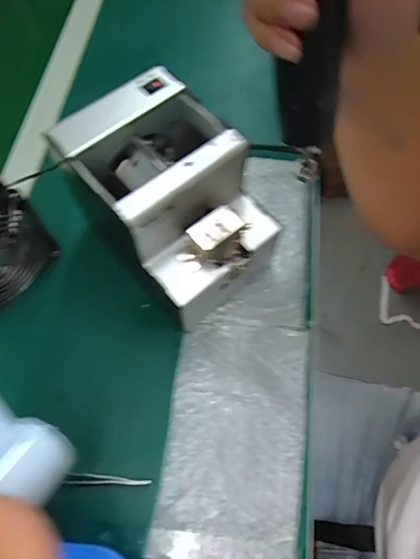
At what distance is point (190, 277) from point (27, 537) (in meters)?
0.216

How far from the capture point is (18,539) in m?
0.225

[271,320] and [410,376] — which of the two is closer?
[271,320]

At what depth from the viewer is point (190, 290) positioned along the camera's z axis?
35.7 centimetres

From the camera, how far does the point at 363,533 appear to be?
17.30 inches

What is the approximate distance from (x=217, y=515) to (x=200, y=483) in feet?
0.093

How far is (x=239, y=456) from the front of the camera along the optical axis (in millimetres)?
370

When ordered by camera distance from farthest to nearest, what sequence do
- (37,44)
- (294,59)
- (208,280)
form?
(37,44) > (208,280) > (294,59)

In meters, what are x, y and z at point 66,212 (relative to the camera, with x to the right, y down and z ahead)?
(-0.157, -0.073, 0.444)

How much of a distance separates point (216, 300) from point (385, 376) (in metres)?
0.916

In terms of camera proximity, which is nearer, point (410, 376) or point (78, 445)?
point (78, 445)

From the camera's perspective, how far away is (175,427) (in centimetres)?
37.5

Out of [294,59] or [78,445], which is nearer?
[294,59]

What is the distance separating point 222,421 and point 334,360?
0.882 m

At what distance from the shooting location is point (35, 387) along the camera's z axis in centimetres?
44.6

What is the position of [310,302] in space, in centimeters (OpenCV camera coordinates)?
(11.0, 2.5, 44.6)

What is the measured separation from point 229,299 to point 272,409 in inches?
4.78

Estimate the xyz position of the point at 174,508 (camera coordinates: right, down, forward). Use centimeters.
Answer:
(-3.1, 19.6, 34.7)

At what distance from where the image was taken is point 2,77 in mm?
1558

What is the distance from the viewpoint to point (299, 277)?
441mm

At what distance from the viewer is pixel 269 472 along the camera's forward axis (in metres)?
0.362

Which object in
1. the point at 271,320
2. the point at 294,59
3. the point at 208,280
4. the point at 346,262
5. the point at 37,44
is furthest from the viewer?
the point at 37,44

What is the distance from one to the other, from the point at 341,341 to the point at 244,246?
3.020ft
